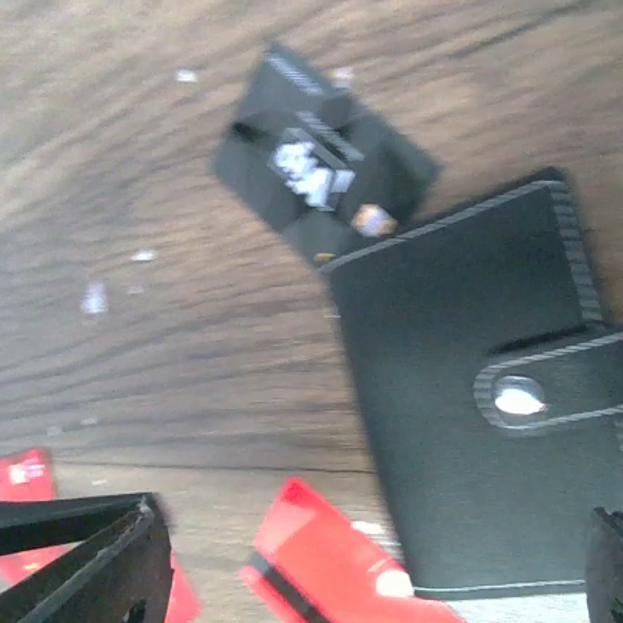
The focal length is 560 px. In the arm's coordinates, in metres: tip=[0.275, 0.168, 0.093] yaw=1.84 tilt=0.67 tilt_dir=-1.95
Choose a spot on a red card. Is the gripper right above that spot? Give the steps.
Red card: at (320, 574)
Where the gripper would land: (504, 464)
Offset right in the picture ≈ -0.074 m
Offset up in the picture ≈ -0.055 m
Picture right, in the arm's axes = (cos(yaw), sin(yaw)) = (cos(1.84), sin(1.84)) = (-0.266, 0.964)
Picture up, in the arm's axes = (-sin(yaw), cos(yaw)) = (-0.964, -0.266)
Move = offset right × picture right + offset up × picture up = -0.074 × (-0.266, 0.964) + (-0.055) × (-0.964, -0.266) = (0.073, -0.057) m
Goal = tip + move = (0.275, 0.168) + (0.073, -0.057) = (0.348, 0.111) m
Distance to move = √(0.073² + (-0.057)²) = 0.093 m
Lined up (within 0.02 m)? 0.093 ≥ 0.02, so no
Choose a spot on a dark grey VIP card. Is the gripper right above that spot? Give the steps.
Dark grey VIP card: at (307, 157)
Where the gripper would land: (504, 464)
Offset right in the picture ≈ -0.075 m
Offset up in the picture ≈ 0.094 m
Picture right, in the arm's axes = (cos(yaw), sin(yaw)) = (cos(1.84), sin(1.84)) = (-0.266, 0.964)
Picture up, in the arm's axes = (-sin(yaw), cos(yaw)) = (-0.964, -0.266)
Move = offset right × picture right + offset up × picture up = -0.075 × (-0.266, 0.964) + 0.094 × (-0.964, -0.266) = (-0.071, -0.097) m
Goal = tip + move = (0.275, 0.168) + (-0.071, -0.097) = (0.204, 0.071) m
Distance to move = √((-0.071)² + (-0.097)²) = 0.120 m
Lined up (within 0.02 m)? 0.120 ≥ 0.02, so no
